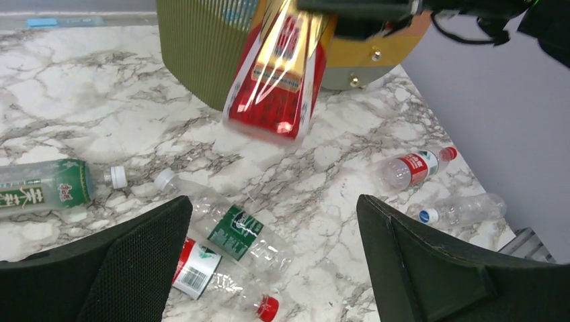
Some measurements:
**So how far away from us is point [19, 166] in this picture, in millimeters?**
345

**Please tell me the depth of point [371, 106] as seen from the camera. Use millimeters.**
702

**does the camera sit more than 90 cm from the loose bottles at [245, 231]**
no

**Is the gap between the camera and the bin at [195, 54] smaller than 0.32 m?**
no

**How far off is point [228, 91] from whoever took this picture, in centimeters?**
49.8

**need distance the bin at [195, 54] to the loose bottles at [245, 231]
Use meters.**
0.287

